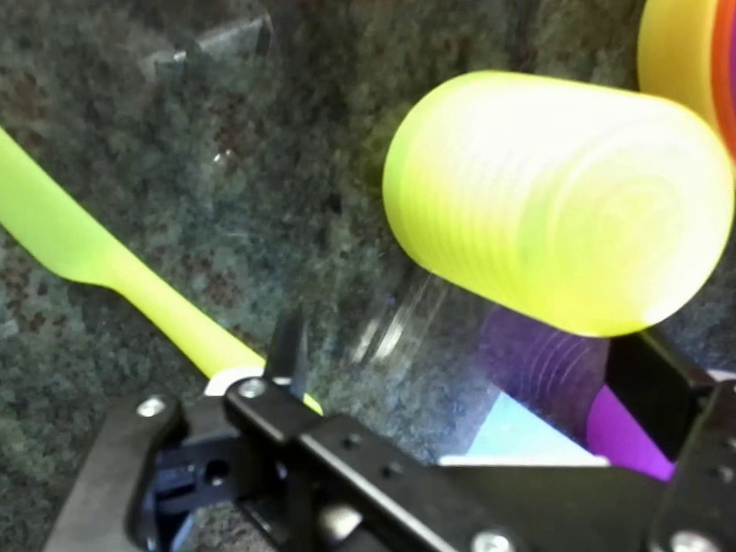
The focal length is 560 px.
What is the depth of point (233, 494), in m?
0.116
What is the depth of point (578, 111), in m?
0.130
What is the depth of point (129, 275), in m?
0.187
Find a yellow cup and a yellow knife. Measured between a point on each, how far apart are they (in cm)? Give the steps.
Yellow cup: pixel (557, 202), depth ≈ 12.3 cm
Yellow knife: pixel (86, 250), depth ≈ 18.2 cm
Offset across the image ≈ 13.1 cm
Depth offset = 18.2 - 12.3 = 5.9 cm
Total distance = √(offset across the image² + depth offset²) = √(13.1² + 5.9²) = 14.4 cm
